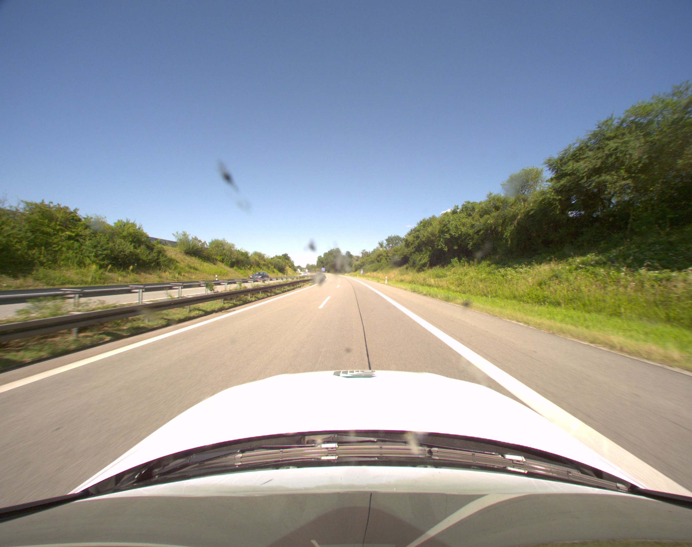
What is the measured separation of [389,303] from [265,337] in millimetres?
7805

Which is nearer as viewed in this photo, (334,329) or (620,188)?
(334,329)

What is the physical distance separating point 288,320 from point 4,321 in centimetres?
585

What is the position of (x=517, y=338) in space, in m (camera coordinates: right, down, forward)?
(3.69, 1.46, 5.73)

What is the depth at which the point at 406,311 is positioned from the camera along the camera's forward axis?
10.3m

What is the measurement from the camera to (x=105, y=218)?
91.5 feet

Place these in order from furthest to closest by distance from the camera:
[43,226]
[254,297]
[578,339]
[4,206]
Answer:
[43,226], [4,206], [254,297], [578,339]

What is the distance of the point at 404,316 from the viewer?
8973 millimetres

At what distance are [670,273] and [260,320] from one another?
519 inches

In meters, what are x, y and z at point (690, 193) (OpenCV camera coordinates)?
(14.68, -3.35, 11.18)

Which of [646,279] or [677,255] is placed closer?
[646,279]

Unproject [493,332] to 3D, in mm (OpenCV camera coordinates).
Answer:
(3515, 1467, 6384)

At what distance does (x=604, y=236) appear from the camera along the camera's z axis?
47.2ft

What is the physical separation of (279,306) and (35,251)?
23.1 m

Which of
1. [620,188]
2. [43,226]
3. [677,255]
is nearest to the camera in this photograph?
[677,255]

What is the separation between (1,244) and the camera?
18.4 meters

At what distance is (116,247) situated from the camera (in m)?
26.8

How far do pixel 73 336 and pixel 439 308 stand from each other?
36.9 feet

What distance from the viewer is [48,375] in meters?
4.18

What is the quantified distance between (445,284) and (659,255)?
1497 cm

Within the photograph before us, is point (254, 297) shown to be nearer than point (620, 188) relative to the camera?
No

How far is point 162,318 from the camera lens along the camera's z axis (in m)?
8.57

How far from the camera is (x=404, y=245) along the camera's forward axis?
172 ft
